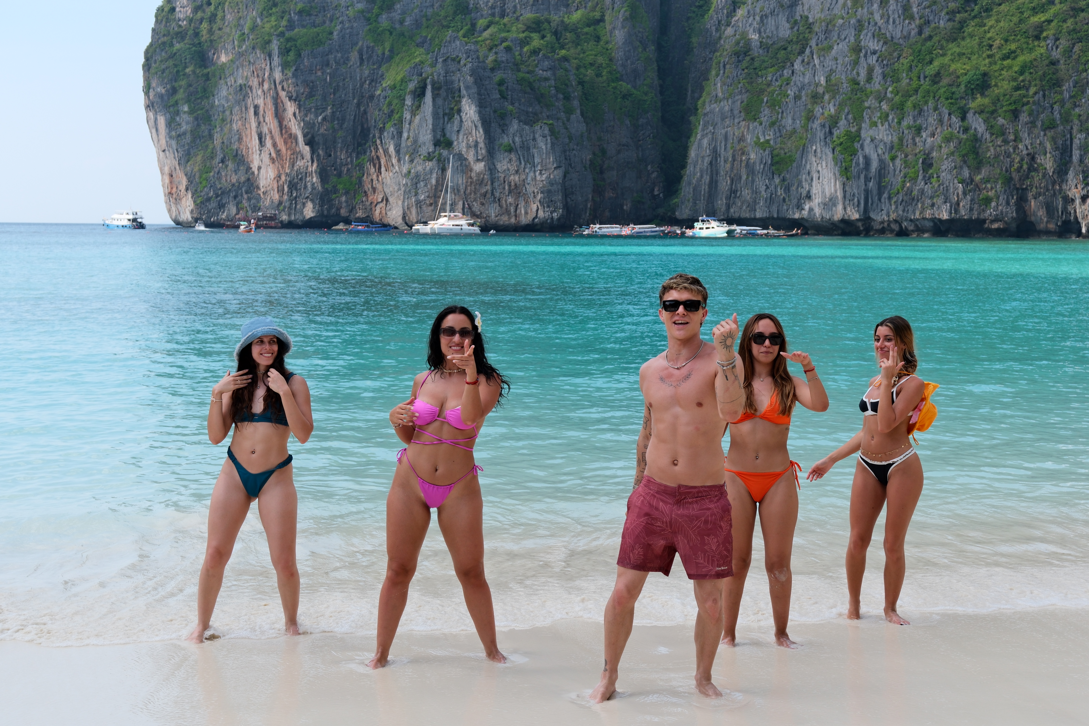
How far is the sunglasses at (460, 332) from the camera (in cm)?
671.5
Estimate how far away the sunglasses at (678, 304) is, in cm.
611.4
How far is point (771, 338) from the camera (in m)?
7.172
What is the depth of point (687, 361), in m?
6.085
